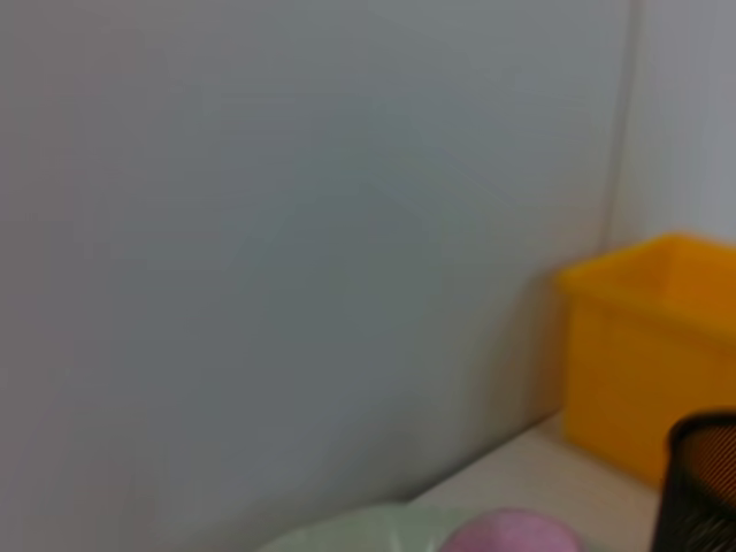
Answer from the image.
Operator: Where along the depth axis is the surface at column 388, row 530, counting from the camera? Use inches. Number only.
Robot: 12.1
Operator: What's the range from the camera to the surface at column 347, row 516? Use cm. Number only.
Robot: 30.7
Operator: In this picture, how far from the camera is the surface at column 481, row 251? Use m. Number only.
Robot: 0.378
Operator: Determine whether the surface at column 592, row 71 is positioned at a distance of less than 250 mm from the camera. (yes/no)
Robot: no
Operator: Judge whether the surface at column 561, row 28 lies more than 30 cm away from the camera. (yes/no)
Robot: yes
